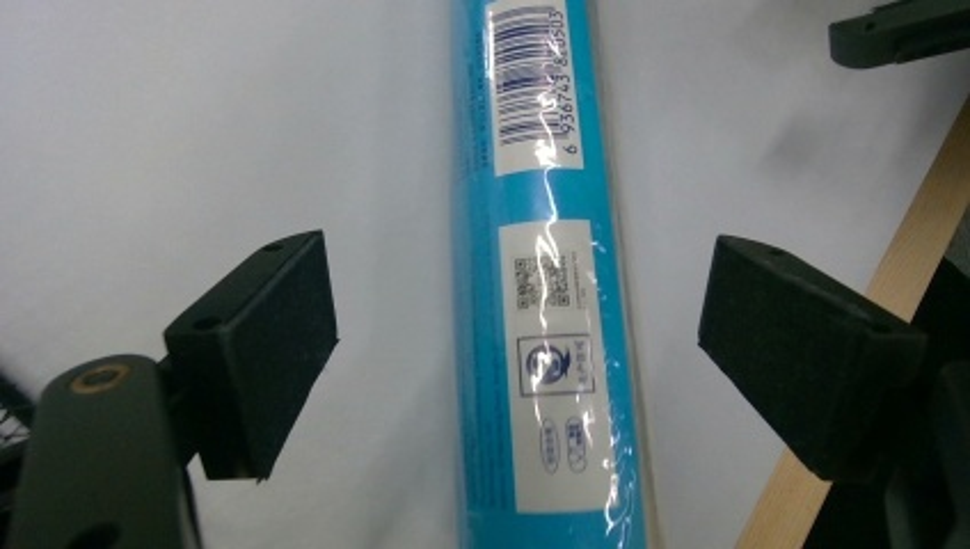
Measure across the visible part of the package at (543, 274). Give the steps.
Real size: about 4.6 cm
Endpoints: (456, 277), (618, 272)
Apparent size = sqrt((618 - 456)^2 + (277 - 272)^2) = 162 px
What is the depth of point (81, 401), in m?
0.063
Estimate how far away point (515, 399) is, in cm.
12.9
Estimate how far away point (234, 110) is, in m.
0.201
